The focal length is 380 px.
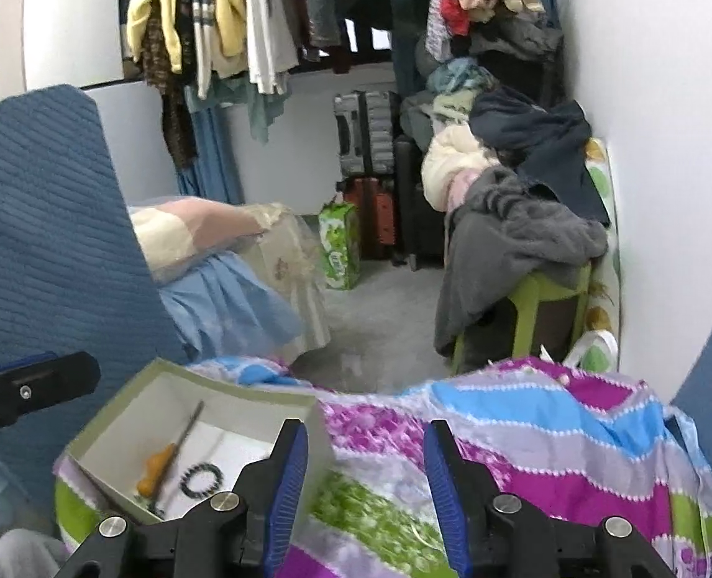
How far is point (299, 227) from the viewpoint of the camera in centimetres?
100.6

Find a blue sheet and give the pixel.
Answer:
(233, 297)

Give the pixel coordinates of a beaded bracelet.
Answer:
(202, 477)

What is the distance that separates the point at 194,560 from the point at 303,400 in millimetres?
303

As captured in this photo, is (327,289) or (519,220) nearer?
(519,220)

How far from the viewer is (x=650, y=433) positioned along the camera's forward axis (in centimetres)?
32.7

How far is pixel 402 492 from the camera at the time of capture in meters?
0.35

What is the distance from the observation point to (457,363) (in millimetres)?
1032

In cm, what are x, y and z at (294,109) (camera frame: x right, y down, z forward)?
(-38.7, -114.3, 220.6)

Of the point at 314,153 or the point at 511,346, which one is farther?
the point at 314,153

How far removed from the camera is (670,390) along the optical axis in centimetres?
47.4

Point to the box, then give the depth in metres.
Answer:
[103,446], 0.346 metres

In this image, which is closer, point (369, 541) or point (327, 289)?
point (369, 541)

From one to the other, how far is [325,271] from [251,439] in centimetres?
126.4

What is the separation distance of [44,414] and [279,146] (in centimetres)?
232.3

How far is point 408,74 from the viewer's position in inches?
70.02

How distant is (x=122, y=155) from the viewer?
1997 millimetres

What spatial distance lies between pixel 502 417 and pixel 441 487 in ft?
1.25

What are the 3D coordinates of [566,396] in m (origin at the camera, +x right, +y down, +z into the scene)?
(0.266, 0.129, 0.415)

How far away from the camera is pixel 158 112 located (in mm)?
2202
